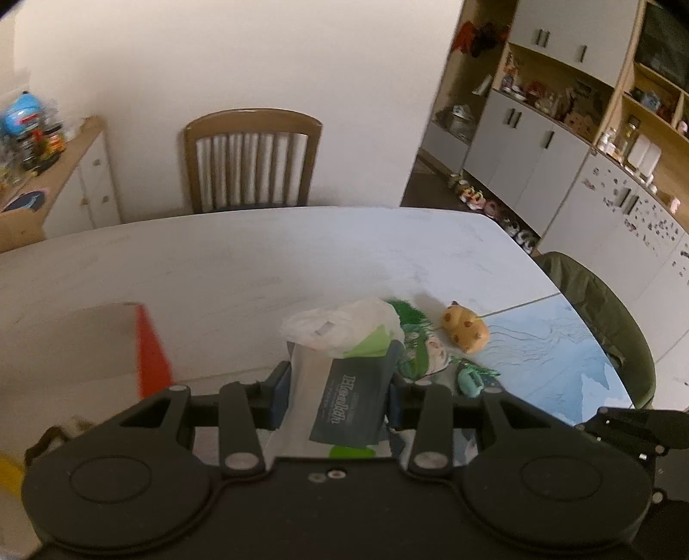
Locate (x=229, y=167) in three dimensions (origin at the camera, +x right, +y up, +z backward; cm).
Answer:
(-36.8, 42.5, -97.9)

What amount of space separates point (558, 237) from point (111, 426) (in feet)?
7.729

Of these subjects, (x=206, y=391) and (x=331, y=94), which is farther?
(x=331, y=94)

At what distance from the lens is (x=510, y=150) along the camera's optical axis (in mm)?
1996

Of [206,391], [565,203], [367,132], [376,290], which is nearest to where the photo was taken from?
[206,391]

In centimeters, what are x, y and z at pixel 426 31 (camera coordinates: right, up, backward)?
(33.9, 100.5, -89.0)

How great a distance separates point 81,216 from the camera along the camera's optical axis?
605 millimetres

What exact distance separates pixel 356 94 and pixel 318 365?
1.185 meters

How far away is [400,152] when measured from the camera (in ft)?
4.281

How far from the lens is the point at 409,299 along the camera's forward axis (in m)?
0.459

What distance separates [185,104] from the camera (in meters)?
0.835

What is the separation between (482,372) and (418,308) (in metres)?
0.129

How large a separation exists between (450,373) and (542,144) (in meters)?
2.166

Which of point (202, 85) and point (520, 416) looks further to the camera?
point (202, 85)

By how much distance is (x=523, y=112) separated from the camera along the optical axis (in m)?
1.774

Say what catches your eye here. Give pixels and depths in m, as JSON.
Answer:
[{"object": "white-and-navy tissue packet", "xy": [340, 388], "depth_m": 0.136}]

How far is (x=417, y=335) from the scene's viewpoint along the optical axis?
1.202ft

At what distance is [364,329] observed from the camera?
0.153 metres
